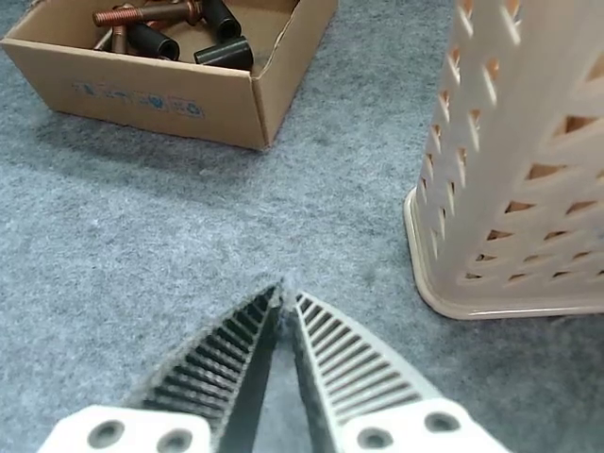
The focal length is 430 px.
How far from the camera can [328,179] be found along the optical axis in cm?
22.7

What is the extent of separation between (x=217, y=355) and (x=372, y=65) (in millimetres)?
229

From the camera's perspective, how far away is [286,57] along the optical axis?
0.228 meters

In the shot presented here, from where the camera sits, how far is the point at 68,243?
0.716 feet

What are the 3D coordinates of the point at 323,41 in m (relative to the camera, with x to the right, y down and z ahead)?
(0.015, -0.125, 0.290)

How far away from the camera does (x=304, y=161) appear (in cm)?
23.5

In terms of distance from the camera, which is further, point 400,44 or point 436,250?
point 400,44

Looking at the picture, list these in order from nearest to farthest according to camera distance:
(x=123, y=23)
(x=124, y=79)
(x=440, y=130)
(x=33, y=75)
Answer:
(x=440, y=130), (x=124, y=79), (x=33, y=75), (x=123, y=23)

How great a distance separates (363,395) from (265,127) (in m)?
0.166

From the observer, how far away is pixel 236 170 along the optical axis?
0.773ft

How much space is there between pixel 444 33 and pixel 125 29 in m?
0.211

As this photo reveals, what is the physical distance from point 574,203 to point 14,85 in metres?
0.334

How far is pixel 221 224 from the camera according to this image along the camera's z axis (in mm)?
217

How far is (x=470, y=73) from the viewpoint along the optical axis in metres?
0.118

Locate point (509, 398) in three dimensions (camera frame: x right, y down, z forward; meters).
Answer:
(0.079, 0.066, 0.164)

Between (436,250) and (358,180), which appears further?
(358,180)

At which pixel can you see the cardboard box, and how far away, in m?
[171, 93], 0.221 m

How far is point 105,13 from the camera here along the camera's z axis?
10.68 inches
